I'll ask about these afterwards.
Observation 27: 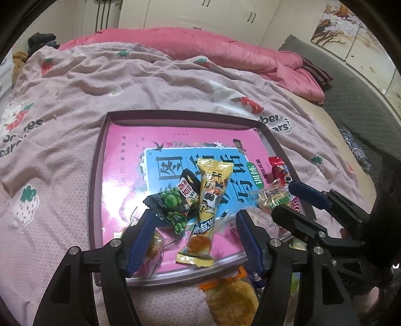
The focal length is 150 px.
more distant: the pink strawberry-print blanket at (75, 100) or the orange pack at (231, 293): pink strawberry-print blanket
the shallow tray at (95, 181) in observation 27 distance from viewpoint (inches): 5.7
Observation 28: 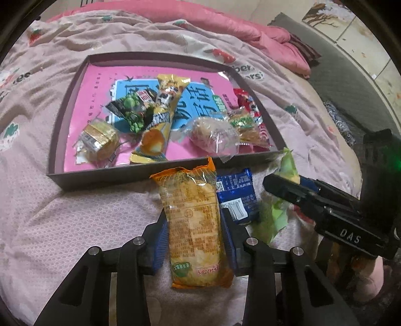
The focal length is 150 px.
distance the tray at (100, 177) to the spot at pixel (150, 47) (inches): 12.9
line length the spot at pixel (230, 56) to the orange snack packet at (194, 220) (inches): 15.8
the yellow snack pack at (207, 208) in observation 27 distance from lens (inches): 5.6
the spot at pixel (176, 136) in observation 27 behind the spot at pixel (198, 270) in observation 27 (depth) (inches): 4.2
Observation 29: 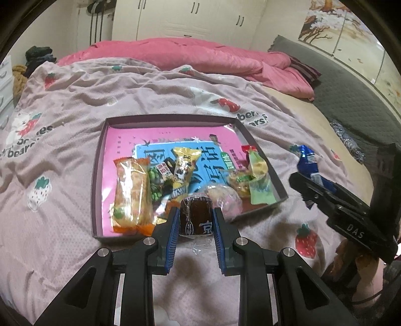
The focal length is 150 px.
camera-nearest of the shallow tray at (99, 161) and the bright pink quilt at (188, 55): shallow tray
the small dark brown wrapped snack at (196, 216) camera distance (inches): 4.2
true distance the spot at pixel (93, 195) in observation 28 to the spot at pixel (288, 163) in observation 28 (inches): 7.6
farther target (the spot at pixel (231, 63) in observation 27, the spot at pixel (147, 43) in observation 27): spot at pixel (231, 63) in observation 27
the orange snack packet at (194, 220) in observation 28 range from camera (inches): 3.9
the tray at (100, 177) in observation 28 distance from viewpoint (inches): 4.4
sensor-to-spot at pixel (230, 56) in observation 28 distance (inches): 12.2
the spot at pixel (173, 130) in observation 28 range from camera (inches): 7.2
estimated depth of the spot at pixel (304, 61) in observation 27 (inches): 38.9
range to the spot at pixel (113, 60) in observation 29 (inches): 15.6
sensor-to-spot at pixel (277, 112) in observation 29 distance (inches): 18.8
